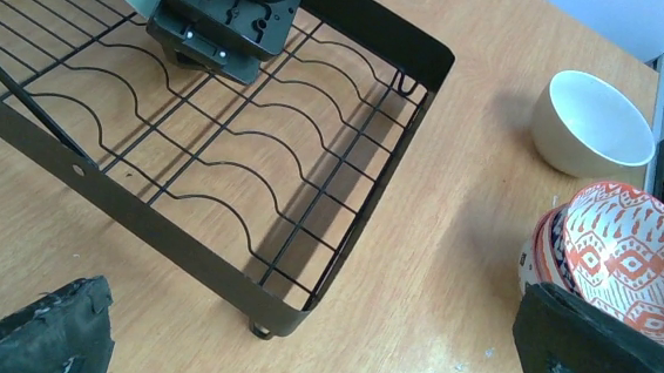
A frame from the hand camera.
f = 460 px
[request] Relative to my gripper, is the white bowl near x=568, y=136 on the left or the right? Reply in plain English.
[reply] With respect to the fingers, the white bowl near x=568, y=136 is located on the right.
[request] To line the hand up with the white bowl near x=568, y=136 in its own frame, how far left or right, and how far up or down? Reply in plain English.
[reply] In the gripper frame, pointing the fingers straight at the white bowl near x=568, y=136 calls for a shift of 22.8 cm to the right and 10.2 cm down.
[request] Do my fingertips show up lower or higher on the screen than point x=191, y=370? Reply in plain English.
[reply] In the picture, the fingertips appear higher than point x=191, y=370.
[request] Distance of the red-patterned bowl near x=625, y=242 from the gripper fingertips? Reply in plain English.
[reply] From the fingertips, the distance to the red-patterned bowl near x=625, y=242 comes to 35.5 cm.
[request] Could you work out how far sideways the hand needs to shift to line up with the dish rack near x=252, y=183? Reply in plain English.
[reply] To be in line with the dish rack near x=252, y=183, the fingertips should slide 4.9 cm to the left.
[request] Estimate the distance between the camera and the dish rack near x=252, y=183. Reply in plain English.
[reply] The dish rack near x=252, y=183 lies at roughly 35.3 cm from the camera.
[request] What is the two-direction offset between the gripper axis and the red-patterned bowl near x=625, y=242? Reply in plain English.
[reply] The sideways and vertical offset from the gripper's axis to the red-patterned bowl near x=625, y=242 is 23.9 cm to the right and 14.9 cm down.
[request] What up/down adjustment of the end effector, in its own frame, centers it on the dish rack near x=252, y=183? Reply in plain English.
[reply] The gripper's vertical error to the dish rack near x=252, y=183, expressed in its own frame, is 10.9 cm down.
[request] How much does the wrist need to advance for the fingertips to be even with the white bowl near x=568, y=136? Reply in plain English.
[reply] In the gripper's forward direction, the gap from the tips to the white bowl near x=568, y=136 measures 30.8 cm.
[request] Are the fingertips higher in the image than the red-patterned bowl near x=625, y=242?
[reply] No.
